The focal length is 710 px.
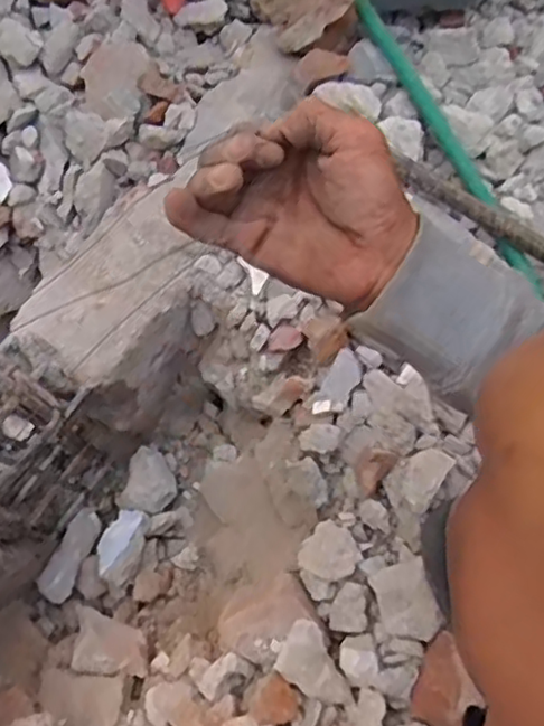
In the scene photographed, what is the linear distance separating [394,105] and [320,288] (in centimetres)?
40.4

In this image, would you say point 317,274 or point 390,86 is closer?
point 317,274

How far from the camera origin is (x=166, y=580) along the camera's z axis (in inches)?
31.79

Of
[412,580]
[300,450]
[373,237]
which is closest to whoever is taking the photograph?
[373,237]

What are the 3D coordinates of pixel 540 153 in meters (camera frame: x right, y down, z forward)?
(0.276, -0.216, 0.719)

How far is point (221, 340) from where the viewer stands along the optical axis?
2.422 feet

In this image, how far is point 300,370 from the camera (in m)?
0.720

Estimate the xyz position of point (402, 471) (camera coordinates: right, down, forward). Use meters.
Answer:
(0.119, 0.099, 0.659)

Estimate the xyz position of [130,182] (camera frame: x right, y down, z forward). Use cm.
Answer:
(-14.8, -18.8, 72.4)

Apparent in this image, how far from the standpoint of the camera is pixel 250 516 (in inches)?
29.42

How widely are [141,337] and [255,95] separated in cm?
28.1

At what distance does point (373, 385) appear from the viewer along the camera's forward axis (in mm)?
676

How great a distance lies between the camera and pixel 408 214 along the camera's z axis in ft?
1.261

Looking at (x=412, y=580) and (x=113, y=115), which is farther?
(x=113, y=115)

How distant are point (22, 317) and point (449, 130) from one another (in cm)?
45.9

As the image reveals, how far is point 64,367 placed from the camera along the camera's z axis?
67.0 cm

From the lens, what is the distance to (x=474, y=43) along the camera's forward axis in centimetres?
72.4

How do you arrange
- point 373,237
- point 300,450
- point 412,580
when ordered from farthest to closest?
point 300,450
point 412,580
point 373,237

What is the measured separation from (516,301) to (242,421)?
43.5cm

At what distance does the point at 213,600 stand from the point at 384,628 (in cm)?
21.5

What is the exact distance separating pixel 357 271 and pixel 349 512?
0.361 m

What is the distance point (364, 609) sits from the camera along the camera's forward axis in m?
0.651
